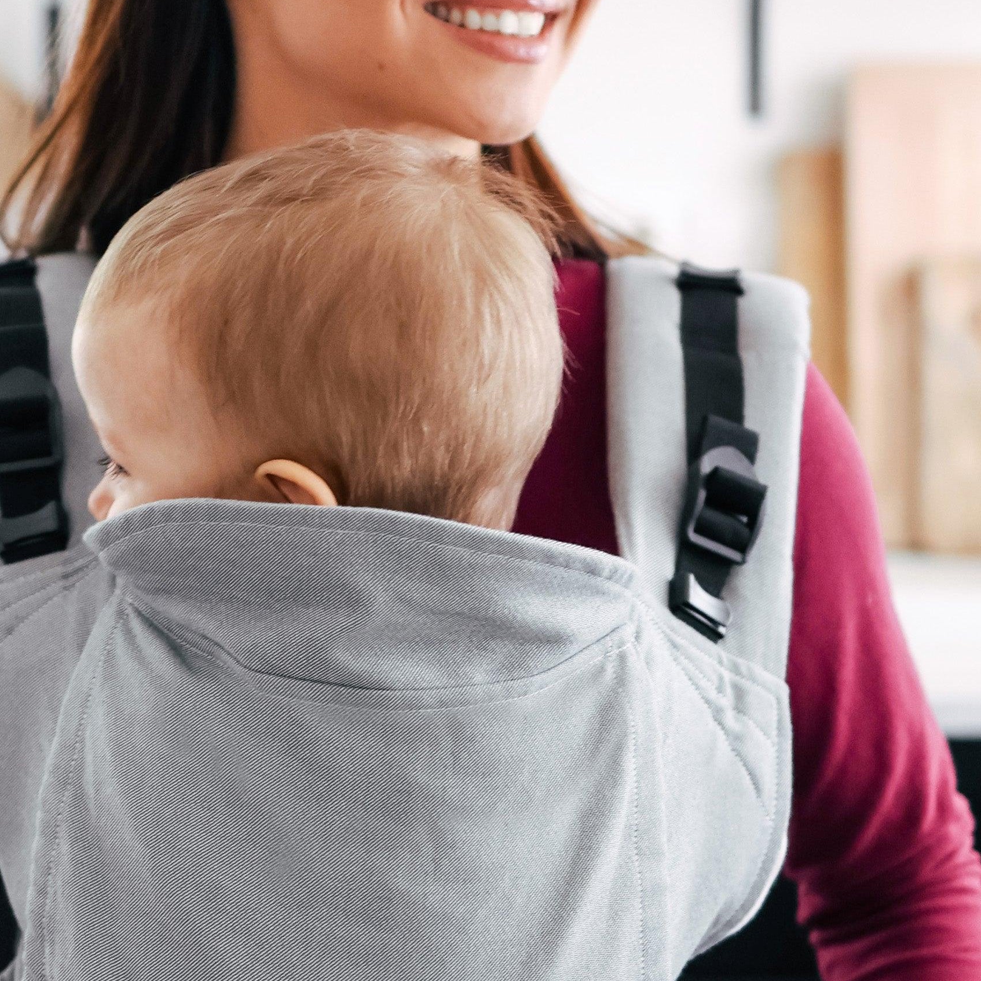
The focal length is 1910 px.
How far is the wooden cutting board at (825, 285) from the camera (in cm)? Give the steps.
Endpoints: (837, 147), (842, 402)
Physical size ≈ 28.8 cm
Size in the image = √((842 - 837)² + (402 - 147)²) = 255 px
Distance from the camera = focal length × physical size / size in the image = 1910 × 28.8 / 255 = 215.7 cm
